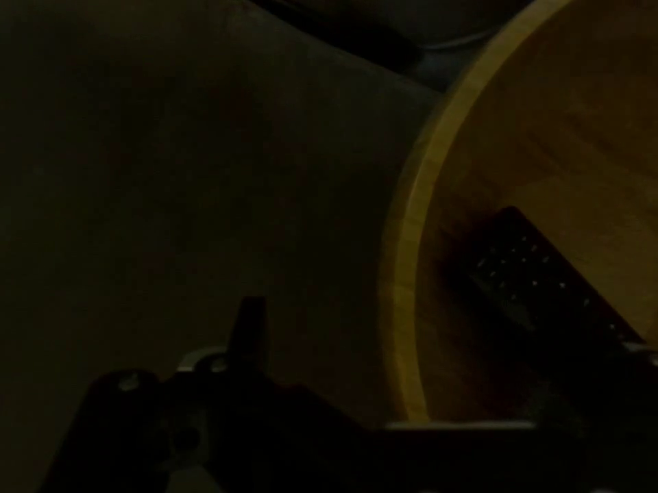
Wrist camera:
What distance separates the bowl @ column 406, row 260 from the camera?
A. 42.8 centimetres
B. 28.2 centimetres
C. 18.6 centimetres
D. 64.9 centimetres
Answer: C
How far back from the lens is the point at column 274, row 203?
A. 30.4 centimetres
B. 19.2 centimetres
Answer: A
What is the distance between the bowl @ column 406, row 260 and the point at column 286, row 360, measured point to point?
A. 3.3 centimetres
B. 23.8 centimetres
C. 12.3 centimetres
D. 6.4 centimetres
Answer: C
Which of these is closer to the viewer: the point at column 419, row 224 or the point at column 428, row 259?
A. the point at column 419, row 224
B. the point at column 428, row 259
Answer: A
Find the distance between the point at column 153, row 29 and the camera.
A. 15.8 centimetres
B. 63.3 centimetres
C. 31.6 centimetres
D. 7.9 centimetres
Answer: C
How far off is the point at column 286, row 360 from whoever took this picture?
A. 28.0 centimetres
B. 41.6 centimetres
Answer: A
